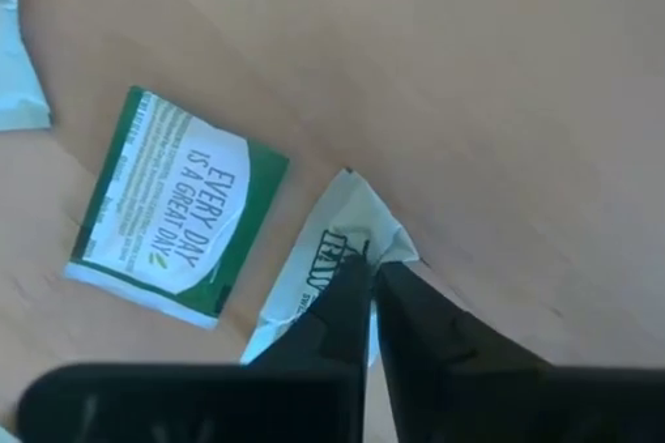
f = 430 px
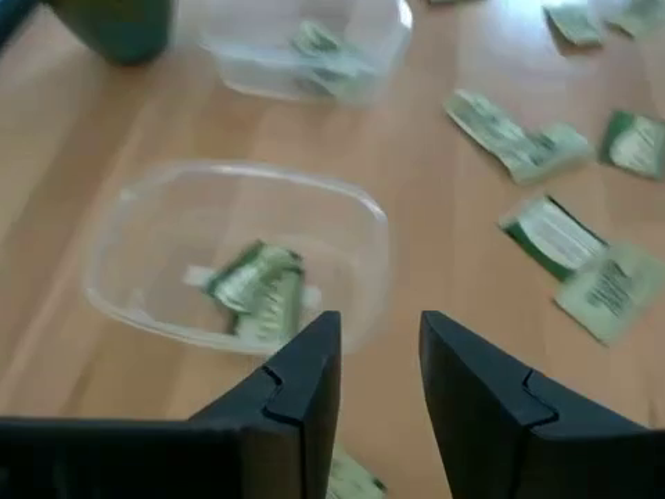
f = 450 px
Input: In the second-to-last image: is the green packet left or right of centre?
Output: left
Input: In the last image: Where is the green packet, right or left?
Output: right
